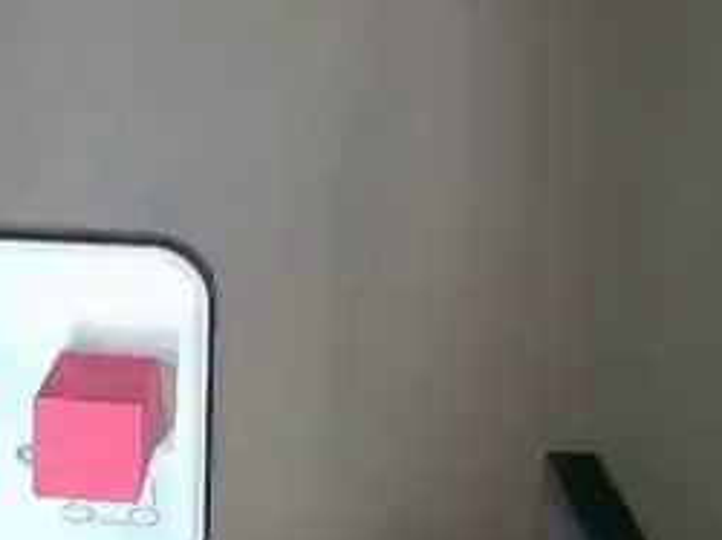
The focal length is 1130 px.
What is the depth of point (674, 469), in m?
0.669
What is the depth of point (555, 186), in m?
0.640
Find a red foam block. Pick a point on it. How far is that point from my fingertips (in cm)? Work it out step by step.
Where the fingertips would meet: at (217, 469), depth ≈ 15.6 cm
Red foam block: at (102, 420), depth ≈ 61.0 cm
Forward = object depth − fingertip depth = 61.0 − 15.6 = 45.4 cm
Right of the fingertips ≈ -8.6 cm
Down from the fingertips ≈ 12.1 cm
Total distance = √(forward² + right² + down²) = √(45.4² + (-8.6)² + 12.1²) = 47.8 cm
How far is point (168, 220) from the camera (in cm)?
65.3
